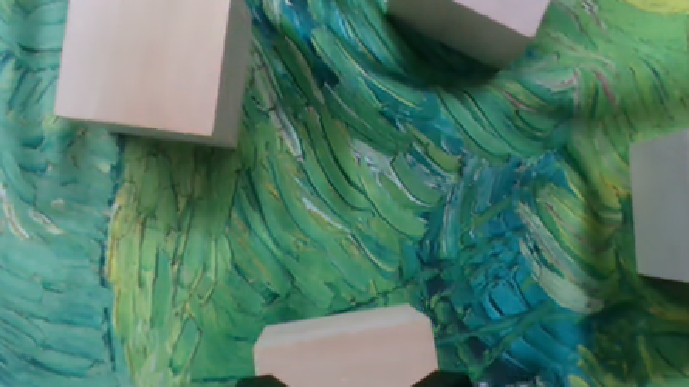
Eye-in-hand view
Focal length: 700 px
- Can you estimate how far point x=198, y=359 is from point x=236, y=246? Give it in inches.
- 2.0in
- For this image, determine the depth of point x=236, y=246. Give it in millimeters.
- 312mm
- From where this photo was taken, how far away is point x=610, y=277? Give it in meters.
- 0.308m
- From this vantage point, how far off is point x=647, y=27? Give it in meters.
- 0.309m
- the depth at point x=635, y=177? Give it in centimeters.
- 30.8cm
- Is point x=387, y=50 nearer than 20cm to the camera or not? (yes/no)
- no
